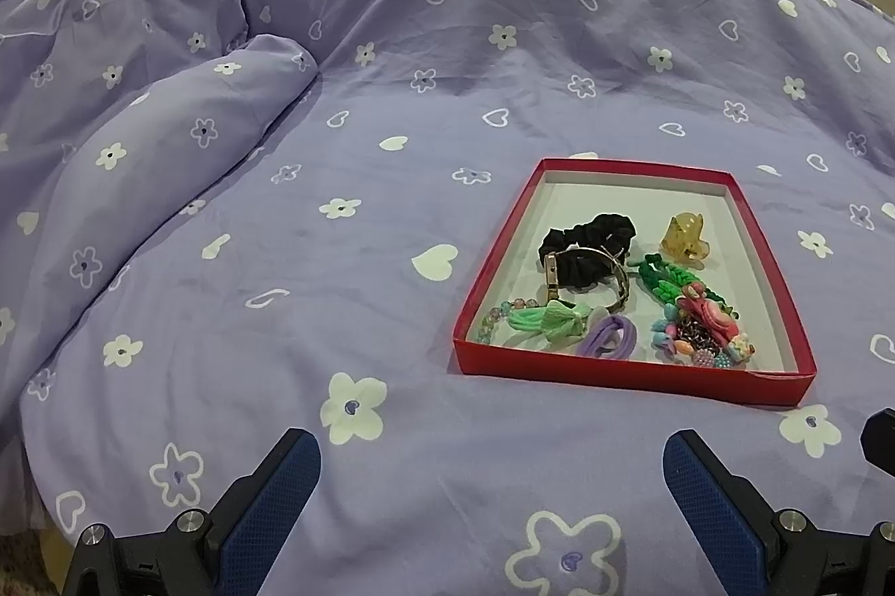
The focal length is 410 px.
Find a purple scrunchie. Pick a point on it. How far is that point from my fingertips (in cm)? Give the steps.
Where the fingertips would meet: pixel (491, 422), depth ≈ 13.1 cm
Purple scrunchie: pixel (612, 324), depth ≈ 24.4 cm
Ahead = object depth − fingertip depth = 24.4 − 13.1 = 11.3 cm
Right of the fingertips ≈ 7.3 cm
Down from the fingertips ≈ -2.9 cm
Distance = √(ahead² + right² + down²) = √(11.3² + 7.3² + (-2.9)²) = 13.8 cm
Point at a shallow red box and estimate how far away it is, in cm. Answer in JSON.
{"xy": [742, 387], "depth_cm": 18.7}
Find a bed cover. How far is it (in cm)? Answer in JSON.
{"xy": [237, 125], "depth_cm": 47.1}
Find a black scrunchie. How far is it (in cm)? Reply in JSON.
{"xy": [609, 233], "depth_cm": 31.7}
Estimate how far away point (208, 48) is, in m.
0.542
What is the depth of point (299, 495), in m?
0.089
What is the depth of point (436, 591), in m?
0.132
